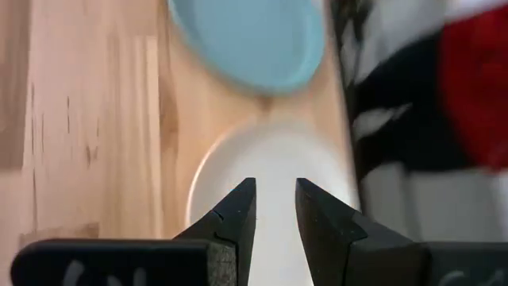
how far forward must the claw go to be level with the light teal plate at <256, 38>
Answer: About 22.3 centimetres.
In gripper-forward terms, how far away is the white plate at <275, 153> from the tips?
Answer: About 16.6 centimetres.
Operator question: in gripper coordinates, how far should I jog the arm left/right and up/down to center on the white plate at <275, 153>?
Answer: 1.1 centimetres to the right; 5.0 centimetres down.
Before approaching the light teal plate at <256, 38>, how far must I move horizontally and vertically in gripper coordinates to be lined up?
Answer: 1.0 centimetres to the left; 7.0 centimetres up.
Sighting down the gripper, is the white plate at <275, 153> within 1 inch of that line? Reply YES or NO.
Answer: NO.
